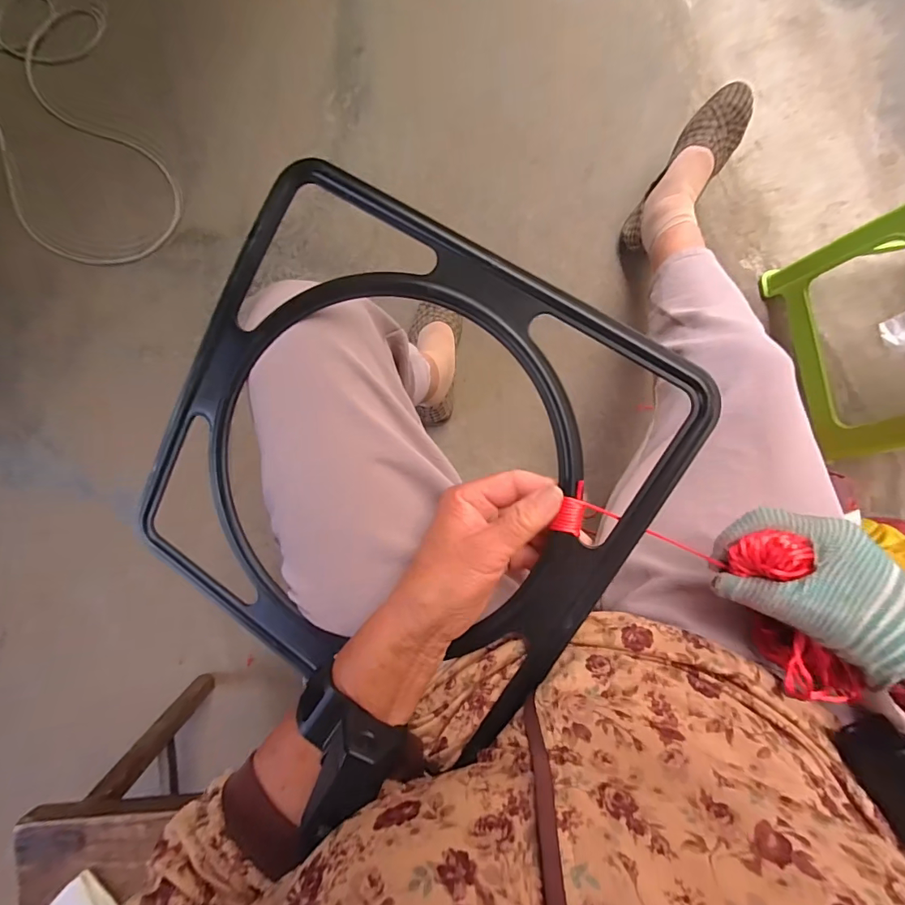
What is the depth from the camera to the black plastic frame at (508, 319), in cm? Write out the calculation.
Edge pixels: (203, 337), (616, 574)
Actual span across the view ≈ 33.6 cm
Span in the image = √((616 - 203)² + (574 - 337)²) = 476 px
Focal length ≈ 450 px
Depth = focal length · actual span / span in the image = 450 · 33.6 / 476 = 31.8 cm
